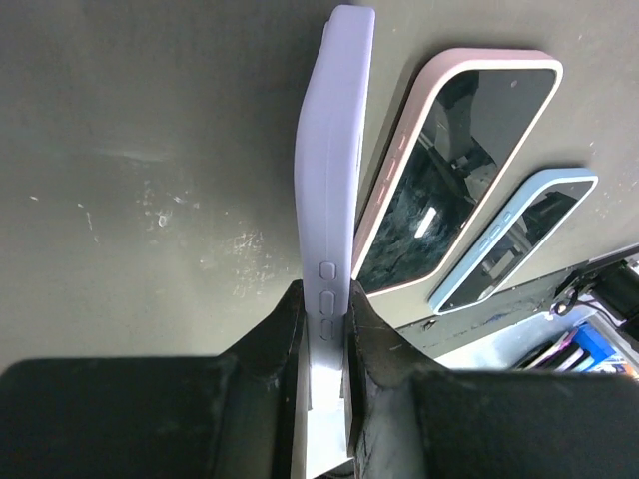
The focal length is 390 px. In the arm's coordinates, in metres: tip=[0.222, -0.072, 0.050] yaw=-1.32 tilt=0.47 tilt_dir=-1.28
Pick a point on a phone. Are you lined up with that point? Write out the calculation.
Phone: at (542, 204)
Going straight down, the gripper lands at: (285, 220)
Offset right in the image ≈ 0.179 m
Offset up in the image ≈ -0.059 m, after correcting for the viewing angle (in raw pixels, the point is above the landing spot)
Image right, in the arm's axes = (cos(yaw), sin(yaw)) = (cos(-1.32), sin(-1.32)) = (0.248, -0.969)
Image up, in the arm's axes = (-sin(yaw), cos(yaw)) = (0.969, 0.248)
Move = offset right × image right + offset up × image up = 0.179 × (0.248, -0.969) + (-0.059) × (0.969, 0.248) = (-0.013, -0.188) m
New position = tip + move = (0.222, -0.072) + (-0.013, -0.188) = (0.209, -0.260) m
Distance to move = √((-0.013)² + (-0.188)²) = 0.188 m
Lined up (within 0.02 m)? 0.188 ≥ 0.02, so no
